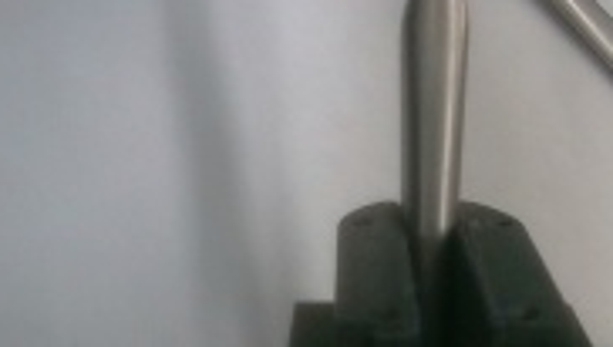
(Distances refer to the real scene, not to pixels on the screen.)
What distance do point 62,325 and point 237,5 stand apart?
0.233 ft

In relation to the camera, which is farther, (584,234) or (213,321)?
(584,234)

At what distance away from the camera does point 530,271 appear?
0.263 feet

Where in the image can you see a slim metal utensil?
(429, 11)

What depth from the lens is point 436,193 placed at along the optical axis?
8.6 cm

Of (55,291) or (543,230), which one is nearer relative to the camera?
(55,291)

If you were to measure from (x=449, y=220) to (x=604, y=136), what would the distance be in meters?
0.10

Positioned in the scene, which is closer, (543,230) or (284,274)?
(284,274)

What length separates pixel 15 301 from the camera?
0.12 meters

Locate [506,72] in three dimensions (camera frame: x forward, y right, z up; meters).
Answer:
(0.168, 0.046, 0.023)

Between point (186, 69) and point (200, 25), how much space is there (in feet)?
0.03

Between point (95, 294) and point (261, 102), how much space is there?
0.158 feet

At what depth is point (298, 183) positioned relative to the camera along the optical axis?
0.14 m

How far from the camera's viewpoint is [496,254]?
8.3 centimetres

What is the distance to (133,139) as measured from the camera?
0.443 ft

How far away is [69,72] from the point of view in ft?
0.45

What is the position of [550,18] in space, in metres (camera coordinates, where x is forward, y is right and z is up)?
(0.178, 0.060, 0.038)

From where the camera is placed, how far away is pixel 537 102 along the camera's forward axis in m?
0.17
